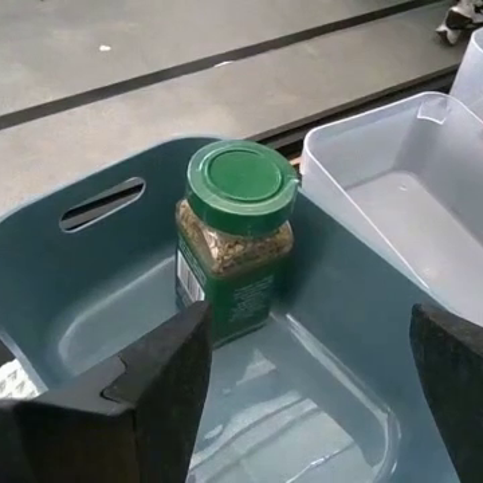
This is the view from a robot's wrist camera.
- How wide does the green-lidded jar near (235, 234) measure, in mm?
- 52 millimetres
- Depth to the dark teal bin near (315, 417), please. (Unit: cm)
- 23.0 centimetres
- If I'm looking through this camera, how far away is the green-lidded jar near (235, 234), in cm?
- 17.6 centimetres
